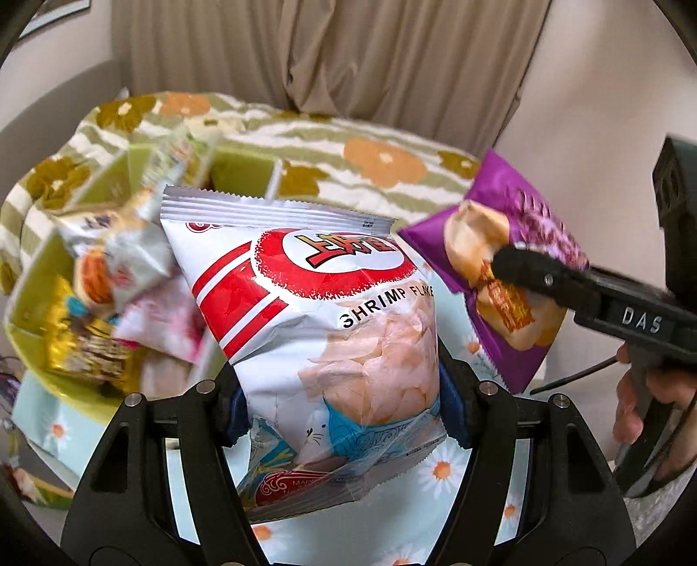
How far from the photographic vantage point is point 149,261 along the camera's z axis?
0.155 metres

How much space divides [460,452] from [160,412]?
300 mm

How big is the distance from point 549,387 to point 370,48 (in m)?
1.357

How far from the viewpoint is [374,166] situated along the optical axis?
2.786 ft

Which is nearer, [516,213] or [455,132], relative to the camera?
[516,213]

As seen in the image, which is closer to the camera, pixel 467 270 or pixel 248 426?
pixel 248 426

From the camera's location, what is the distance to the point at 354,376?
0.066 m

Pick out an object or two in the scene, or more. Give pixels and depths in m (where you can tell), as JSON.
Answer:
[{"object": "green bin", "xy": [38, 300]}, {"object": "shrimp bag", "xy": [318, 318], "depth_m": 0.070}]

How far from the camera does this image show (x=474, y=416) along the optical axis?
63 millimetres

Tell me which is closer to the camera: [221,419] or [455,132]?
[221,419]

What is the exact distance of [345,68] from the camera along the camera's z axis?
0.962 meters

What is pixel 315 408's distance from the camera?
0.065m

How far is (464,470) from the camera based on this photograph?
21.6 centimetres

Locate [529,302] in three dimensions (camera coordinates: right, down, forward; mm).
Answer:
(101, 20, 124)

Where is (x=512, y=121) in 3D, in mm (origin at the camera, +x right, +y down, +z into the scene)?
(788, -698, 975)

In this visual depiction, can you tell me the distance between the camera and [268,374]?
66 mm

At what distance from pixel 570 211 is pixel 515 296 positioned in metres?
0.861

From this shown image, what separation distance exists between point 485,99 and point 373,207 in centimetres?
92.5
